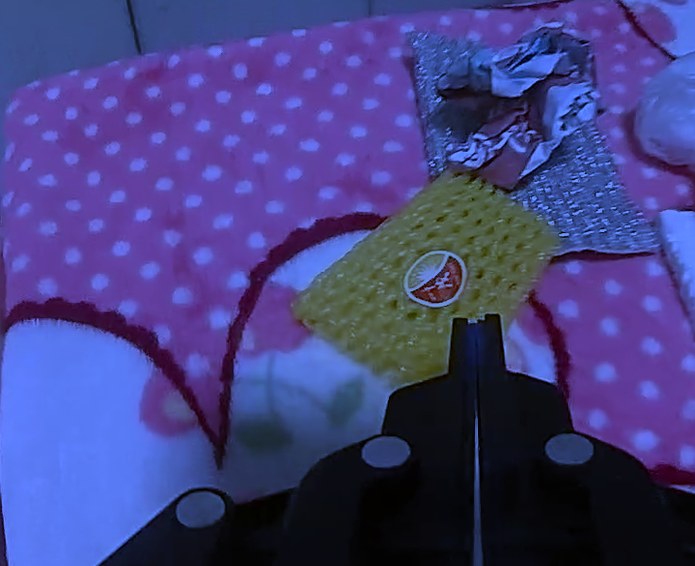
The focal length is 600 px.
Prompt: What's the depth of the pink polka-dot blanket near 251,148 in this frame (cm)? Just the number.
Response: 24.8

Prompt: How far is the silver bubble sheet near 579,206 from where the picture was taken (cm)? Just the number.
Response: 21.7

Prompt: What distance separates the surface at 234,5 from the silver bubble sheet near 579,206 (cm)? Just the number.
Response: 73.0

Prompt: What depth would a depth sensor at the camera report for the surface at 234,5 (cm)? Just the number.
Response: 79.2

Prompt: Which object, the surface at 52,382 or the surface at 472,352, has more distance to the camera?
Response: surface at 52,382

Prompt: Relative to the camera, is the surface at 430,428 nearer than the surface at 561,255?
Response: Yes

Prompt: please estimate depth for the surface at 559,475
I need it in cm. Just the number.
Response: 7.4

